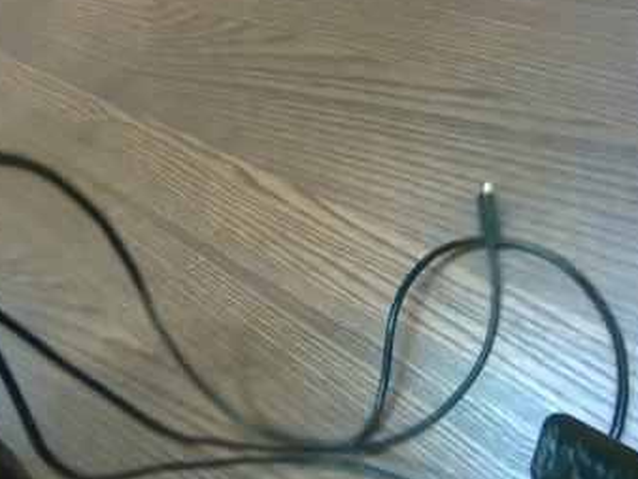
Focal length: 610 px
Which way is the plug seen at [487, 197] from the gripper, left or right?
right
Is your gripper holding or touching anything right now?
No, nothing can be seen held by or touching the dark gripper parts at the edge of the view.
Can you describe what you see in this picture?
A thin dark cable lies in loops on a wood-grain surface, with its metal-tipped end pointing up and dark objects partly visible at the bottom corners.
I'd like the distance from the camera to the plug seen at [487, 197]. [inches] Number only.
15.6
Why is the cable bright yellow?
It isn't yellow; it's black or very dark.
